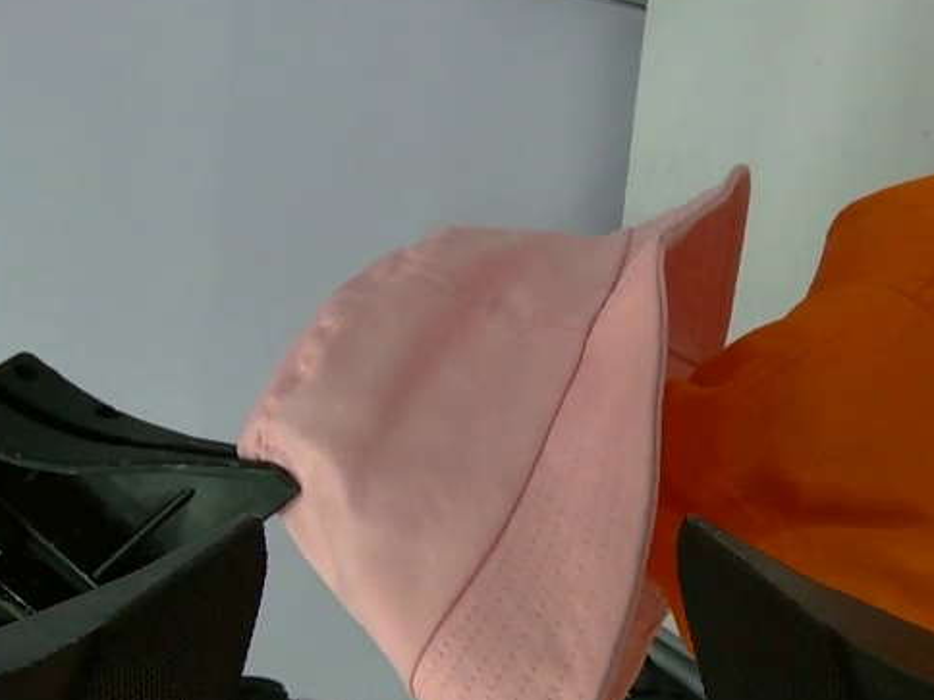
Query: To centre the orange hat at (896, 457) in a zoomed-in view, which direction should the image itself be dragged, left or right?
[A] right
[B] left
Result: [B] left
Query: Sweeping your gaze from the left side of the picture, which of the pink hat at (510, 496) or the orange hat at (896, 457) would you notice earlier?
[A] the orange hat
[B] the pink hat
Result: [B] the pink hat
